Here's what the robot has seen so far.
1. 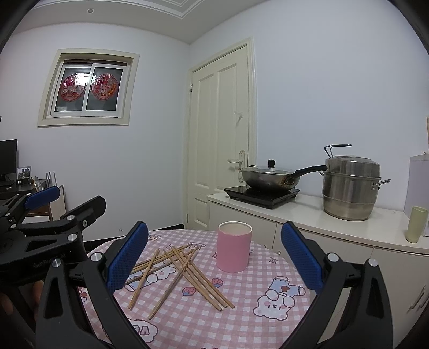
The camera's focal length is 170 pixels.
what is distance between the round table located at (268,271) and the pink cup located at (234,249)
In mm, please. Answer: ~114 mm
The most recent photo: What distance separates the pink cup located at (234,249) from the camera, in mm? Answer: ~340 mm
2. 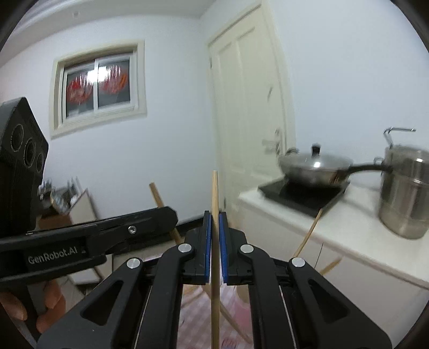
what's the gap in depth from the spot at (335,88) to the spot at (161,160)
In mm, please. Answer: ~968 mm
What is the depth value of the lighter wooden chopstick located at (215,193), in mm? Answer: ~142 mm
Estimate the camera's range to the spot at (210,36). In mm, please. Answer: ~1299 mm
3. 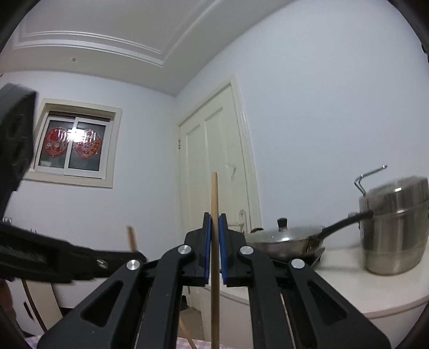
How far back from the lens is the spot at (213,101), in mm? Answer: ~1370 mm
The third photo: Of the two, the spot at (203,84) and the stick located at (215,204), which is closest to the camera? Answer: the stick located at (215,204)
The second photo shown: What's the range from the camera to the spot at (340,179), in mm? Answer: ~430 mm
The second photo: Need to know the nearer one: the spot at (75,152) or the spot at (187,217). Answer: the spot at (75,152)
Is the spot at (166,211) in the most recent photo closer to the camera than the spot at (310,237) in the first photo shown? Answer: no
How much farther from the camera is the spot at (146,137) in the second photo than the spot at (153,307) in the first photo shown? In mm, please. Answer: 1210 mm
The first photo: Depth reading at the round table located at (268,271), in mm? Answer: ~343 mm
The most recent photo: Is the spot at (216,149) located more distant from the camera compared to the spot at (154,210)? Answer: no
